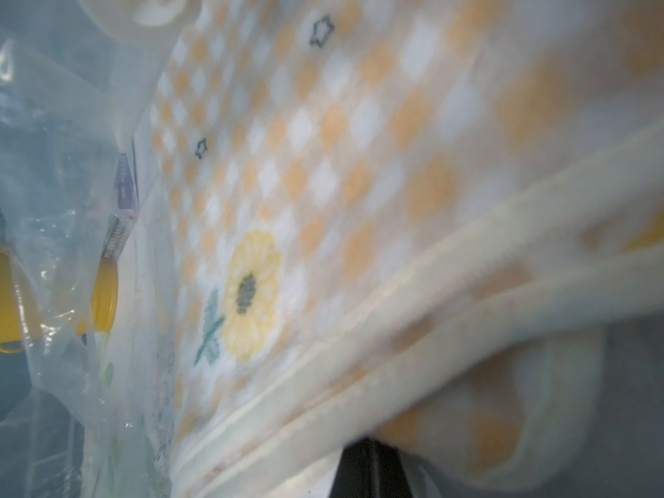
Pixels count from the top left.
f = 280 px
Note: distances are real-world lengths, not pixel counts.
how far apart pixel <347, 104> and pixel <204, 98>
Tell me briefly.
Estimated: 12.7cm.

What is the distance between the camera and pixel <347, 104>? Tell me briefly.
That's 9.7cm.

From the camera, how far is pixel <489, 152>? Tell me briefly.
Around 6.4cm.

